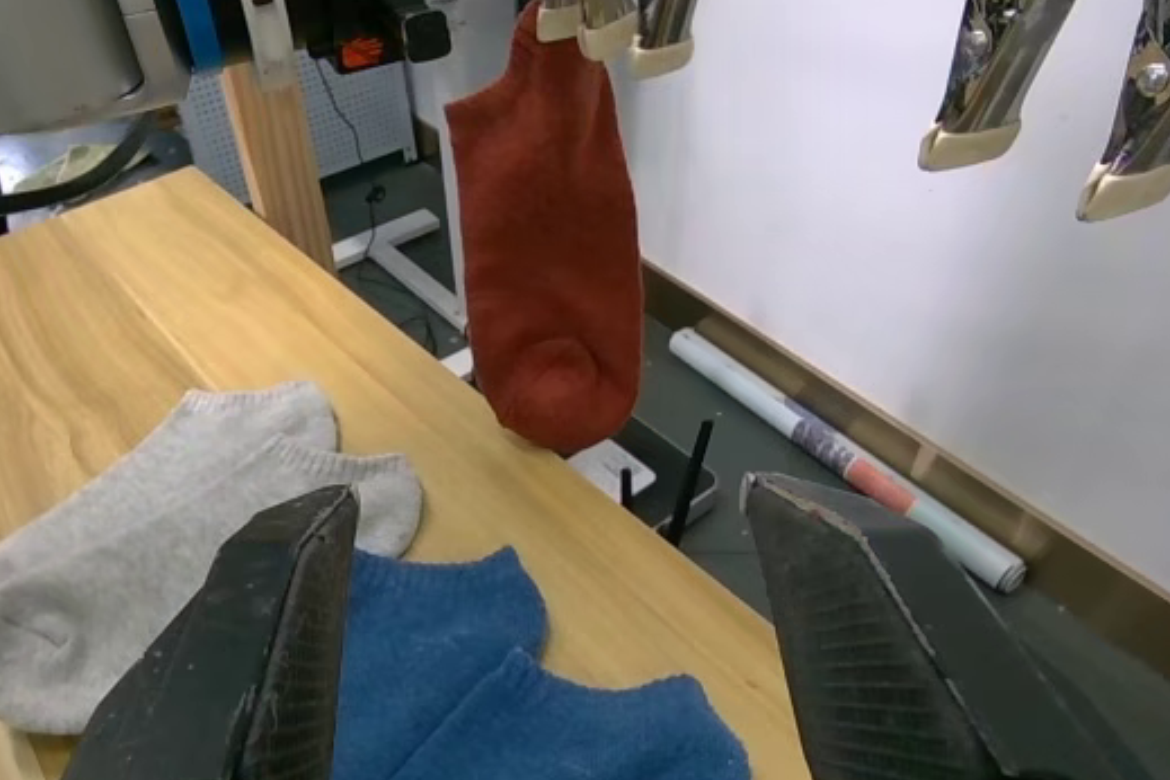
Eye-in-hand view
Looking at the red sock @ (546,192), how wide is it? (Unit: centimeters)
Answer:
7.0 centimeters
